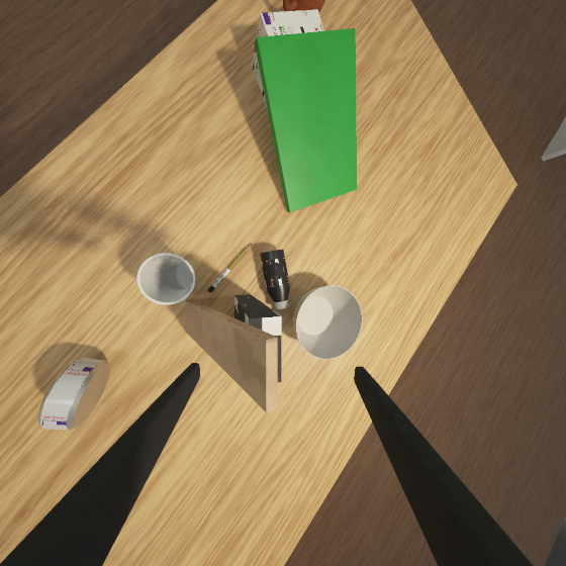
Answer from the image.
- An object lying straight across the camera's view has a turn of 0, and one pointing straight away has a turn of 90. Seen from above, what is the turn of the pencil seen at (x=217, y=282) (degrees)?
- 49 deg
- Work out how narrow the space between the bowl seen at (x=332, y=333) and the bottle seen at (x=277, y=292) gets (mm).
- 12mm
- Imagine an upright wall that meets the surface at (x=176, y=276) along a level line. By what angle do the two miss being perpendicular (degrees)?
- 0 deg
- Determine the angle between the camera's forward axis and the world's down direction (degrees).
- 18 deg
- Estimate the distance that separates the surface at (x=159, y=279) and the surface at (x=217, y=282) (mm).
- 89mm
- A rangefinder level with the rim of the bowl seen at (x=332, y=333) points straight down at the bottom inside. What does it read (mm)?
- 62mm
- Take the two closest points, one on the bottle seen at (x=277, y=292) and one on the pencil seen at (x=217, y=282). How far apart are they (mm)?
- 23mm
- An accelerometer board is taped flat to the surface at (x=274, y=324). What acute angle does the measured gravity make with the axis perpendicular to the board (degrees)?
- 0 deg
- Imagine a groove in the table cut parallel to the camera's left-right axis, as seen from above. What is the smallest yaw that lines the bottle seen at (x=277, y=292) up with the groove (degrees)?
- 80 deg
